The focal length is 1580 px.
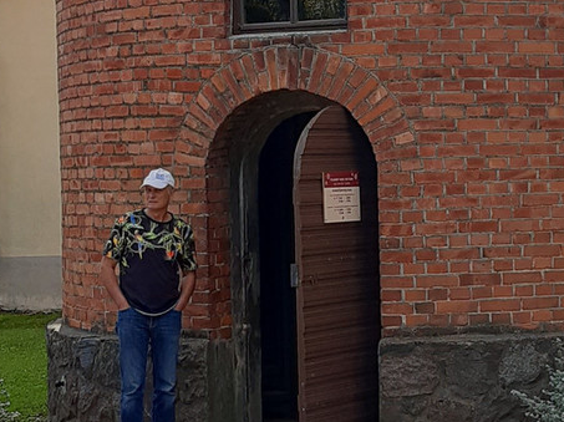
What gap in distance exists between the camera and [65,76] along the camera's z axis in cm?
1158

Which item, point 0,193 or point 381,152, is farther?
point 0,193

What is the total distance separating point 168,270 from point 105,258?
428mm

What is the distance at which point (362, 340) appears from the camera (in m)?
10.6

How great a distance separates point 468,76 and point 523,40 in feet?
1.42

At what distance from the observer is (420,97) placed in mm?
10132

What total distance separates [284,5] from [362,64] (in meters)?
0.80

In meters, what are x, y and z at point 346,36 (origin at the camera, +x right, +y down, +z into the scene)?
(0.42, -1.14, 10.26)

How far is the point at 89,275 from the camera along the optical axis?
447 inches

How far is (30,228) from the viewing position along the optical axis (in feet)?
64.0

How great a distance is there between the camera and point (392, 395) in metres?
10.1

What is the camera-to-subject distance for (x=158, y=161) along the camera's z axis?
10.7 metres

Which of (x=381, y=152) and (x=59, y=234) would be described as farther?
(x=59, y=234)

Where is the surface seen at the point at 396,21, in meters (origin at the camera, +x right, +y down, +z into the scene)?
(0.74, -1.22, 10.15)

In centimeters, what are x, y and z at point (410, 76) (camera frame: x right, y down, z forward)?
(83, -87, 1013)

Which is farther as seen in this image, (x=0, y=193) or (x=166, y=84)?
(x=0, y=193)

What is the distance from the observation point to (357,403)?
10560mm

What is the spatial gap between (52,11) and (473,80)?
1015cm

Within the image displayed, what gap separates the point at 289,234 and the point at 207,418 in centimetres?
242

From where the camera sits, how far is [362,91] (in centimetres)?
1021

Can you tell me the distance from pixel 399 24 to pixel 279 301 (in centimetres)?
339
